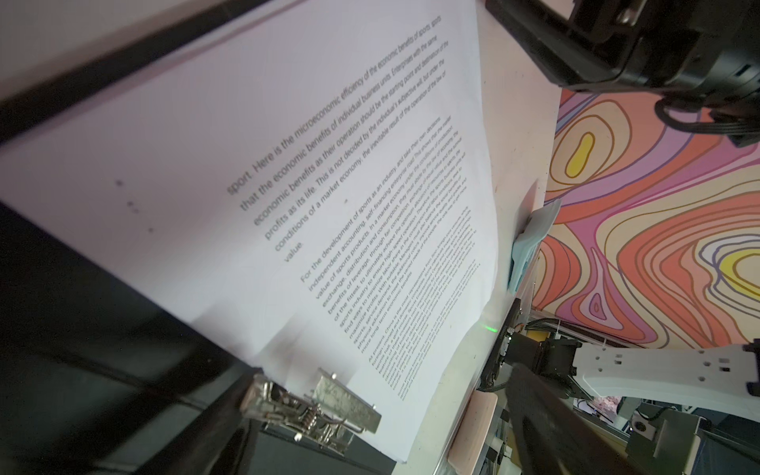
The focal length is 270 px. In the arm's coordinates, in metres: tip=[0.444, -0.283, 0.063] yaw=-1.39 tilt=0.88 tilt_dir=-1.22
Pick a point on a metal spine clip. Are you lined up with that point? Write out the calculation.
Metal spine clip: at (325, 411)
Spot straight below the gripper: (301, 329)
Gap right in the picture: about 0.005 m
Gap up in the picture: about -0.047 m
Picture right, in the arm's axes = (cos(yaw), sin(yaw)) = (cos(-1.39), sin(-1.39)) = (0.180, -0.984)
Picture up, in the arm's axes = (-sin(yaw), cos(yaw)) = (0.984, 0.180)
Move = gap right * picture right + gap up * picture up = 0.005 * (0.180, -0.984) + (-0.047) * (0.984, 0.180) = (-0.045, -0.013) m
New position = tip + move = (0.444, -0.283) + (-0.045, -0.013) = (0.399, -0.296) m
Distance to move = sqrt((-0.045)^2 + (-0.013)^2) = 0.047 m
Lined up (within 0.02 m)? 0.047 >= 0.02, so no
